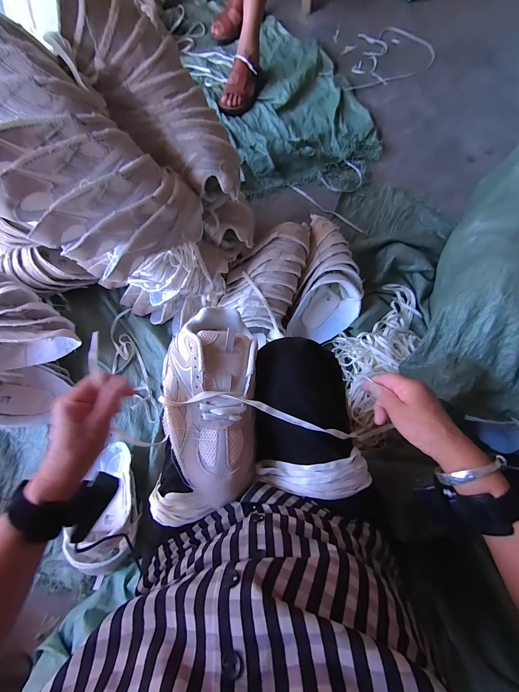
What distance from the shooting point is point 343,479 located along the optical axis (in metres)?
0.351

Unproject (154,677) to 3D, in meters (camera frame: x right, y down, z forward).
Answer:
(-0.067, 0.212, 0.169)

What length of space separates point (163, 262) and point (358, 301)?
0.511m

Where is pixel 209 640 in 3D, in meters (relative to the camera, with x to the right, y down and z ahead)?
(-0.034, 0.202, 0.181)

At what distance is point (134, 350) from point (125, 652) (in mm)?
705

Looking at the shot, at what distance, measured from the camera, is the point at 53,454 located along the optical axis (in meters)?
0.277

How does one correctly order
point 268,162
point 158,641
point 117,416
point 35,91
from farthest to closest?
point 268,162 > point 117,416 > point 35,91 > point 158,641

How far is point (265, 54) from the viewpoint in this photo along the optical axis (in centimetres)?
111.0

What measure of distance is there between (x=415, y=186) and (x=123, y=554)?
1.392m

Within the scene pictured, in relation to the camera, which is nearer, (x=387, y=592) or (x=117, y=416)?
(x=387, y=592)

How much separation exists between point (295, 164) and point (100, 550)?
1272 millimetres

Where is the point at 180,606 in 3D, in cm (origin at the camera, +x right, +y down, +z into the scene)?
(-5.9, 19.6, 19.8)

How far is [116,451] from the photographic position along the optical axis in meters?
0.717

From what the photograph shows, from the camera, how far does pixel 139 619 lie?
200 millimetres

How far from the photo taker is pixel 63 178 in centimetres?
38.4

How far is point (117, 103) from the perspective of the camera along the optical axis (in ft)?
1.459

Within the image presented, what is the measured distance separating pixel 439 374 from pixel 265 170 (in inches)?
34.21

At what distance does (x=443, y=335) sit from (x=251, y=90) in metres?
1.142

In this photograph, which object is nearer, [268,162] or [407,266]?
[407,266]

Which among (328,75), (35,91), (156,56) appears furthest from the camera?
(328,75)

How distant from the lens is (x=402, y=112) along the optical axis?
3.415ft

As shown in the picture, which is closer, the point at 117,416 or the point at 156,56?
the point at 156,56

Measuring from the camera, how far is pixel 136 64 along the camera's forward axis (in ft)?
1.374
